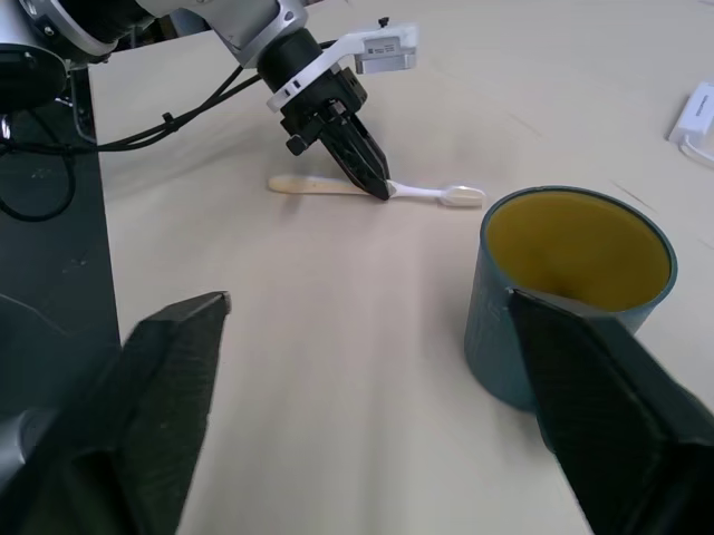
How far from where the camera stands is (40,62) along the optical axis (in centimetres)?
29.3

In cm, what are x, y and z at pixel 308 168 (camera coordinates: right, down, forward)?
(-3.8, -8.8, 39.3)

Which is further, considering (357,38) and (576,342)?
(357,38)

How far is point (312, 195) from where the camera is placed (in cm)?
37.4

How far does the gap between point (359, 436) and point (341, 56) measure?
0.830ft

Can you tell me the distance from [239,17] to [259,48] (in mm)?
23

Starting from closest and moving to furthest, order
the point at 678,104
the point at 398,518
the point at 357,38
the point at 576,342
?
1. the point at 576,342
2. the point at 398,518
3. the point at 357,38
4. the point at 678,104

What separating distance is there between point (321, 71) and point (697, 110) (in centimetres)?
35.5

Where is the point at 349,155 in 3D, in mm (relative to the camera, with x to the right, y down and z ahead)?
(-1, -85, 335)

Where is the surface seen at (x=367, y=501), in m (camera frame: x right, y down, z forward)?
(0.008, 0.115, 0.215)

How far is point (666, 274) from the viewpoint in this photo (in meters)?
0.18

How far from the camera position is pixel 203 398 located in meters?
0.09

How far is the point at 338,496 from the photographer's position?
217 millimetres

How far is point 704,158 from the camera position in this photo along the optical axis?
0.37 meters

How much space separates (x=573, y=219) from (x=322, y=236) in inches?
7.29

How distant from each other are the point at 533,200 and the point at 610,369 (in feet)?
0.54

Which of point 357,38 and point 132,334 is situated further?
point 357,38

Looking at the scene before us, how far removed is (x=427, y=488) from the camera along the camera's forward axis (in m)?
0.22

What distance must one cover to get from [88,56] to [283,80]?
139mm

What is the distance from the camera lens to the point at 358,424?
9.50 inches

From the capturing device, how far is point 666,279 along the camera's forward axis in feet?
0.59

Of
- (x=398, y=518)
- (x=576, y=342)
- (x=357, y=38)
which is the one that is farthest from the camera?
(x=357, y=38)

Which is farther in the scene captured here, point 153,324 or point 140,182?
point 140,182
